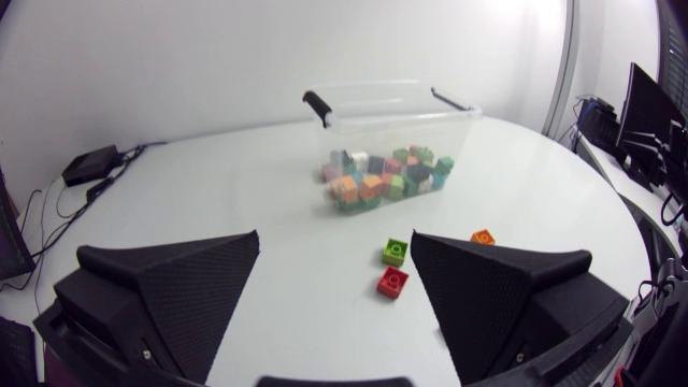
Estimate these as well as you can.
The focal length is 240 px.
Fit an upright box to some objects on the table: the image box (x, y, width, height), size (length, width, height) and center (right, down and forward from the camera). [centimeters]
1. red toy block: [377, 267, 31, 32]; [3.6, 3.1, 2.2]; [6.4, 12.0, 30.5] cm

